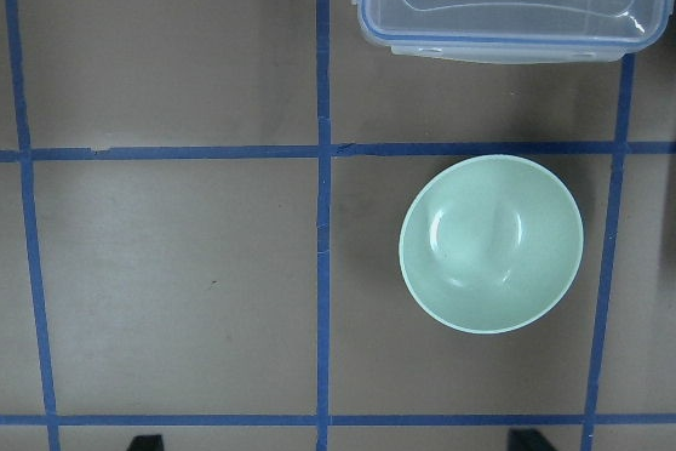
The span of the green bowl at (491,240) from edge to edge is 5.3 inches.
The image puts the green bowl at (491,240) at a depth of 18.1 inches.
